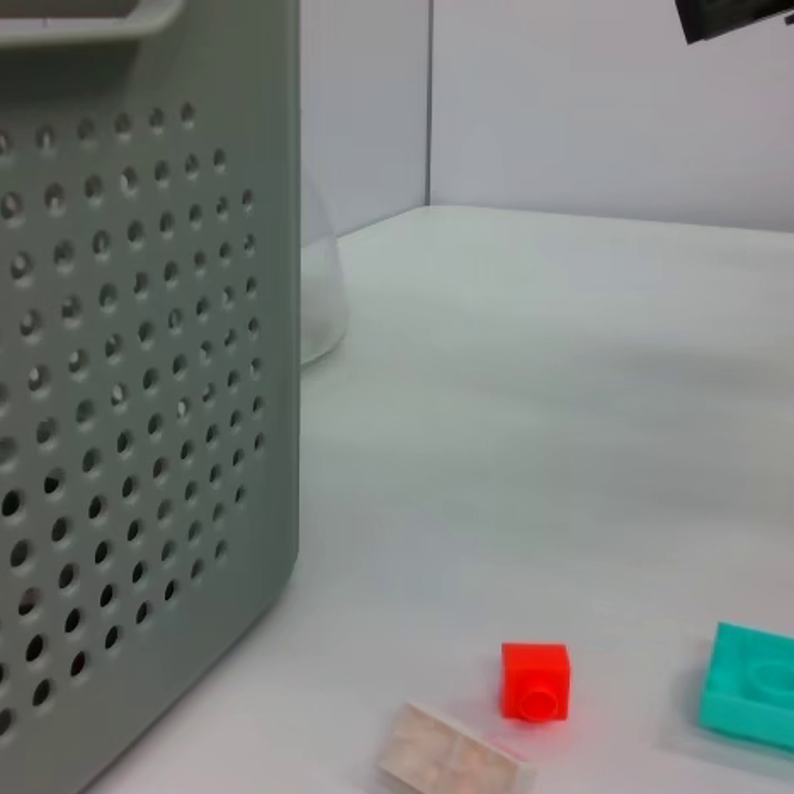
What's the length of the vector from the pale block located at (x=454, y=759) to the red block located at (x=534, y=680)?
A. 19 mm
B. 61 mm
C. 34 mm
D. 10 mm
C
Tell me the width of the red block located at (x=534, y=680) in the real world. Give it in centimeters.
1.6 cm
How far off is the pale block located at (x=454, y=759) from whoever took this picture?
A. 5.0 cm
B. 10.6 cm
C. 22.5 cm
C
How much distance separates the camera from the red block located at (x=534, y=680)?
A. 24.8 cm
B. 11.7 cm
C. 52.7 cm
A
